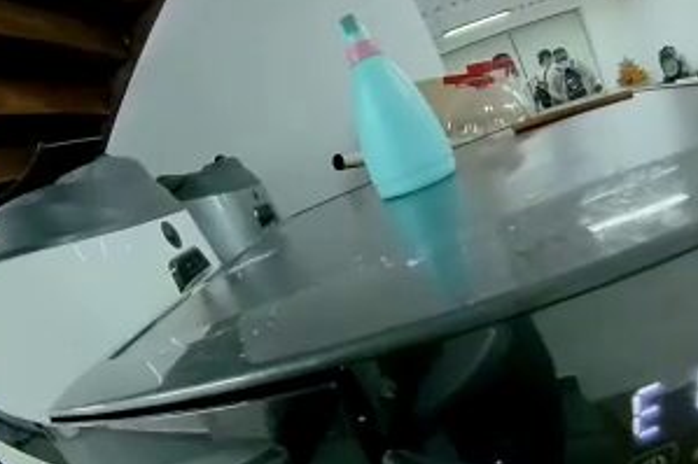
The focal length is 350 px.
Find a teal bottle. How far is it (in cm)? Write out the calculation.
Location: (402, 143)
Edge pixels: (354, 117), (415, 86)
Span in the image = √((415 − 354)² + (117 − 86)²) = 68 px
Physical span ≈ 6.4 cm
Distance = focal length × physical span ÷ span in the image = 350 × 6.4 ÷ 68 = 32.9 cm
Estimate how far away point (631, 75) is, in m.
3.37
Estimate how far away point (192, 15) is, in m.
1.30
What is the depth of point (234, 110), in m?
1.47
